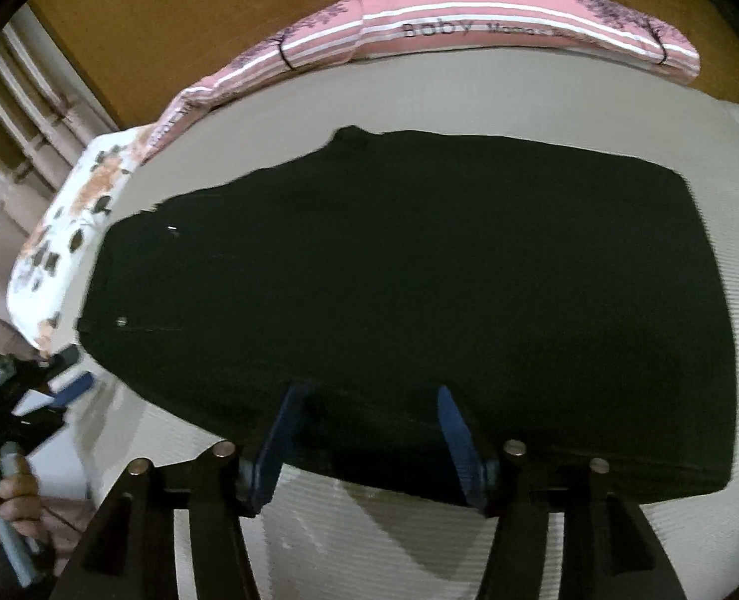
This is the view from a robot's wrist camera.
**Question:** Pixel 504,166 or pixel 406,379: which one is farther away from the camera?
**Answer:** The more distant is pixel 504,166.

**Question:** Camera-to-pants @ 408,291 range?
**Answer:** Roughly 14.9 cm.

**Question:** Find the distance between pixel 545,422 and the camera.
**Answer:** 10.3 cm from the camera.

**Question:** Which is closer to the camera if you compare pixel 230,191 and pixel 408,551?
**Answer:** The nearer one is pixel 408,551.

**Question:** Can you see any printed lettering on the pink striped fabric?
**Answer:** Yes, there is lettering.

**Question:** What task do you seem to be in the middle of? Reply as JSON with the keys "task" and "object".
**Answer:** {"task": "handling or folding laundry", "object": "dark garment"}

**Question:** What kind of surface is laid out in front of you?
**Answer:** It is a pale, finely ribbed, cloth-like surface.

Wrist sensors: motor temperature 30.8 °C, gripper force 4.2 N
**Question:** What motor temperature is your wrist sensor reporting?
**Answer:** 30.8 °C

